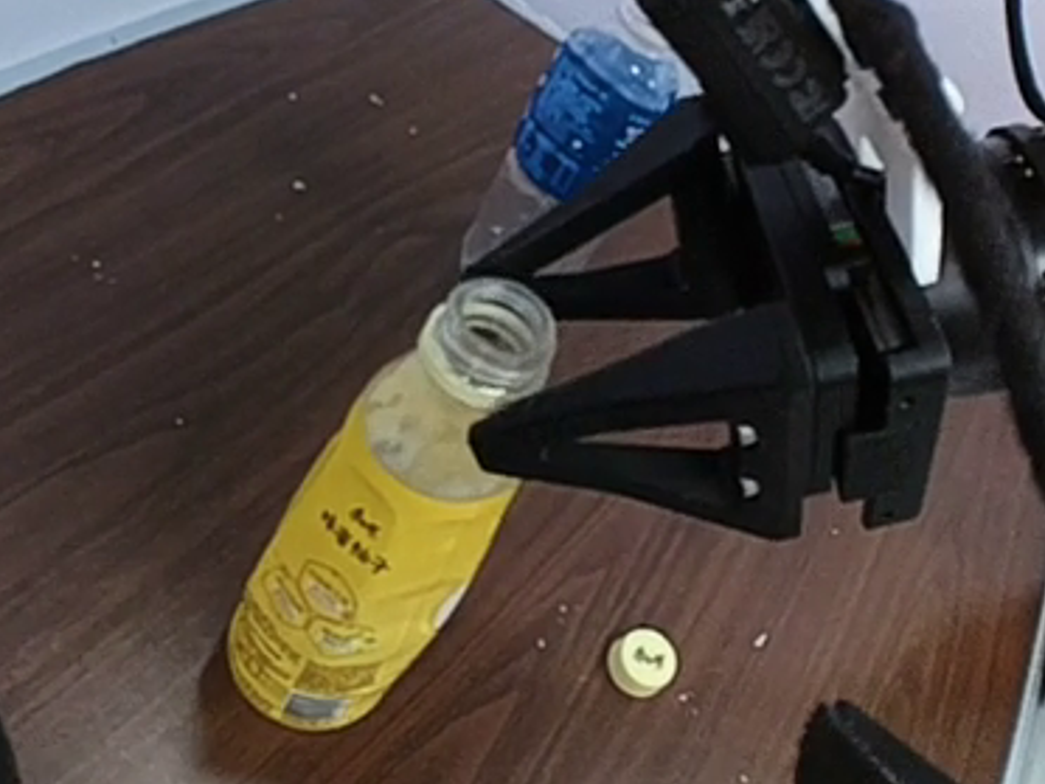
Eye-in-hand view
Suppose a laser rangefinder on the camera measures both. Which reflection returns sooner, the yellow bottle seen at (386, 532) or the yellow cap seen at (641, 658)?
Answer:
The yellow bottle.
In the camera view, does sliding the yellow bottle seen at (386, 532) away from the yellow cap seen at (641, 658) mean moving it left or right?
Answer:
Left.
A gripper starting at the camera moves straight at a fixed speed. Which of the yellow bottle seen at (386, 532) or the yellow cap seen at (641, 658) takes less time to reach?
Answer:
The yellow bottle.
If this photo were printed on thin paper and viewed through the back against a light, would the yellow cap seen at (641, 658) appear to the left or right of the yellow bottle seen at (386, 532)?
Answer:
Left.
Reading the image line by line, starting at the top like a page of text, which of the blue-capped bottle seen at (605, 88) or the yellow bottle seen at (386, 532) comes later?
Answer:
The yellow bottle.
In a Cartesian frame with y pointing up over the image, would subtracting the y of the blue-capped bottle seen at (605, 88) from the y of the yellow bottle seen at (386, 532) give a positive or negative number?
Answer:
Negative.
